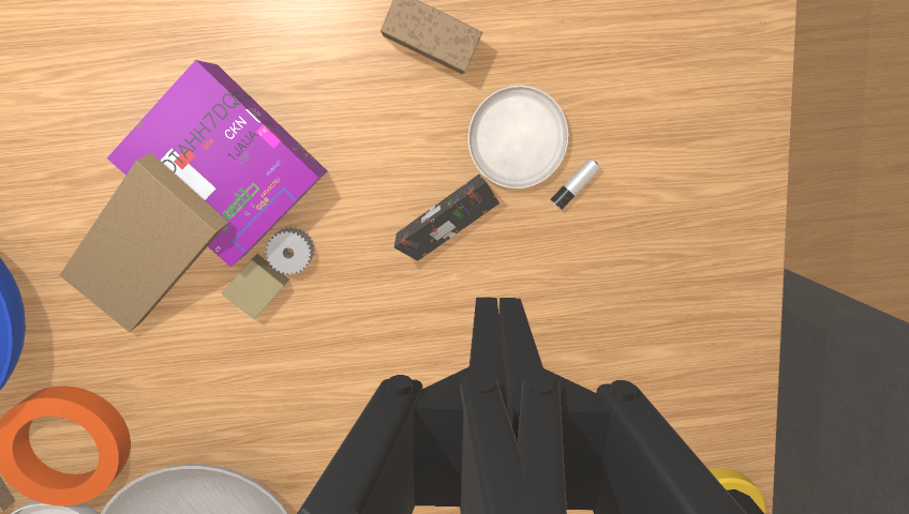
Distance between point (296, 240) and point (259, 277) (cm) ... 5
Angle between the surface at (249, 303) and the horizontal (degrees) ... 0
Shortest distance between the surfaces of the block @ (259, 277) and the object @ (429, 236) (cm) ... 11
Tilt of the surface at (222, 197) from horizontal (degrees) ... 0
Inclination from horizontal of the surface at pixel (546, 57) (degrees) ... 0
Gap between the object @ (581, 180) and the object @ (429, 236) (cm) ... 5
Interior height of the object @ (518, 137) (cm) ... 1
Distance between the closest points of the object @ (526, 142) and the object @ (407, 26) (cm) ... 3
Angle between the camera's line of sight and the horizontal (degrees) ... 76
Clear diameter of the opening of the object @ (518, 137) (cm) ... 8
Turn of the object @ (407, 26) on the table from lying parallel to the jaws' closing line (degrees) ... 23
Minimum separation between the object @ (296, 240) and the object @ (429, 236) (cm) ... 8
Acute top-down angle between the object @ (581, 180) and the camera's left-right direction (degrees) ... 48
